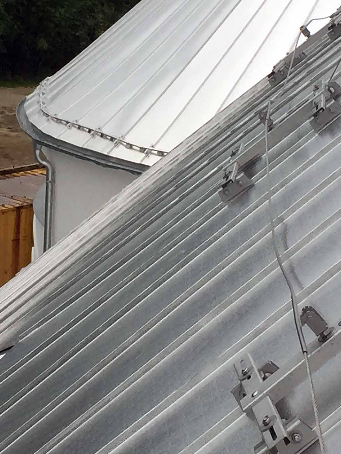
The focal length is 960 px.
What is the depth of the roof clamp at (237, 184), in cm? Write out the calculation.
Opposite edges: (221, 200), (251, 179)
Actual span ≈ 19.5 cm
Apparent span = √((251 - 221)² + (200 - 179)²) = 37 px
Depth = focal length · actual span / apparent span = 960 · 19.5 / 37 = 505.9 cm
